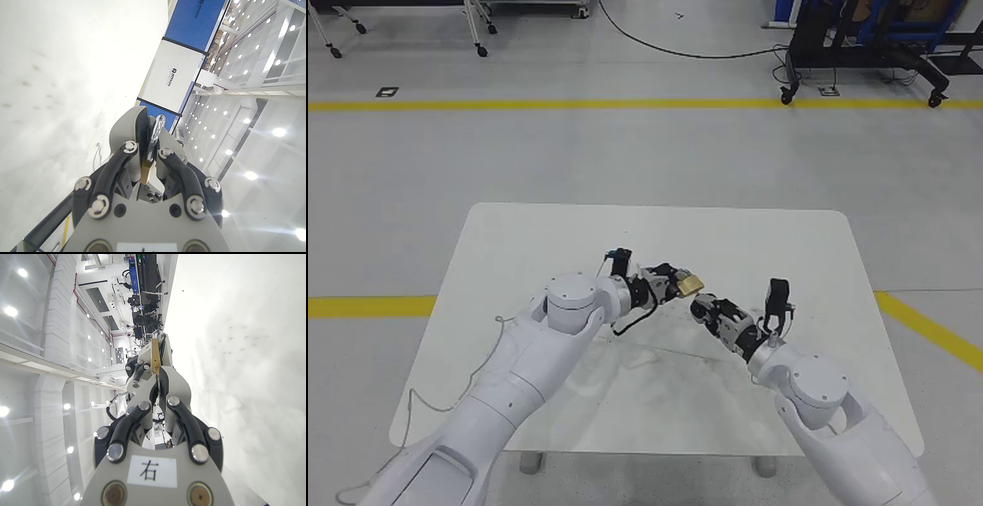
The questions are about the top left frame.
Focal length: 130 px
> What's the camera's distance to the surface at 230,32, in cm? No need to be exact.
Maybe 1118 cm.
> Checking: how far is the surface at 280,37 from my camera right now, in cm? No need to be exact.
Its depth is about 688 cm.
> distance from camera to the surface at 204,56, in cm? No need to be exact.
258 cm.
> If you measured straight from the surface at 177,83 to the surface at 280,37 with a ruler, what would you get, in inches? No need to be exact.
Around 358 in, point to point.
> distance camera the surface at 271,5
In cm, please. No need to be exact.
The camera is 757 cm from the surface at 271,5.
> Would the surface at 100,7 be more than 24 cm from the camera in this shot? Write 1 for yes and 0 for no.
0
